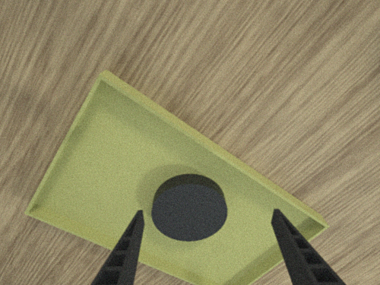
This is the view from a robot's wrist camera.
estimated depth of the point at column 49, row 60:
14 centimetres
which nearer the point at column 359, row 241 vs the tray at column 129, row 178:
the tray at column 129, row 178
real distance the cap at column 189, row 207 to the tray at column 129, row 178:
5 centimetres
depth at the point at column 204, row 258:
22 centimetres
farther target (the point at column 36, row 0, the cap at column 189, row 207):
the cap at column 189, row 207
